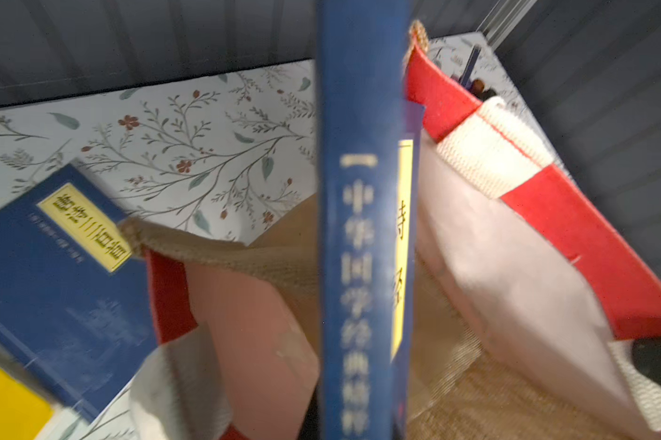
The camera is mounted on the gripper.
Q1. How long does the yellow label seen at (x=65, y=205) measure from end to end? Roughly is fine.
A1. 9 centimeters.

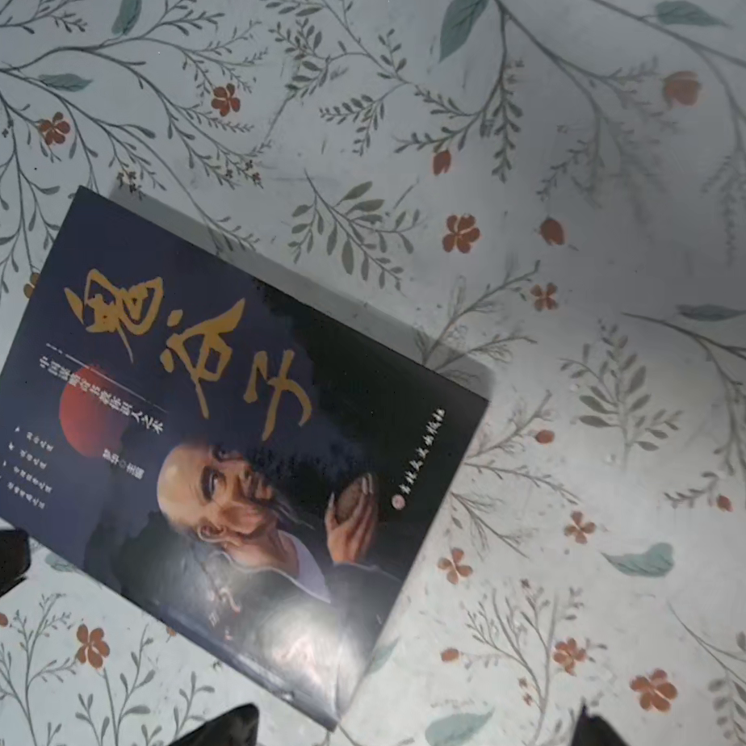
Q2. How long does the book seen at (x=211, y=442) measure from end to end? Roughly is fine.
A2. 21 centimeters.

